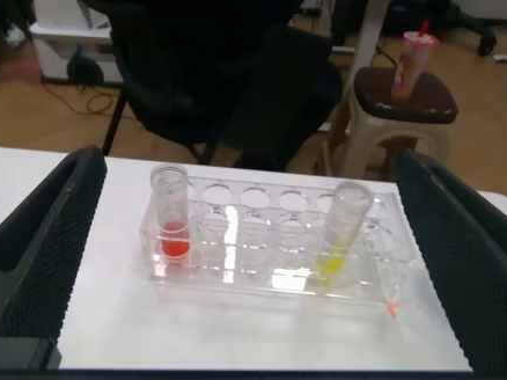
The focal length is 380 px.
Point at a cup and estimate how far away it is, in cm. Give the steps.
Position in the image: (418, 44)
Edges: (406, 98), (422, 35)
Apparent span = √((422 − 406)² + (98 − 35)²) = 65 px
True span ≈ 18.0 cm
Distance from the camera = focal length × true span / apparent span = 380 × 18.0 / 65 = 105.2 cm
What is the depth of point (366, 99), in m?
1.14
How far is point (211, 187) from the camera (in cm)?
46.8
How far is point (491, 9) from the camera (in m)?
2.87
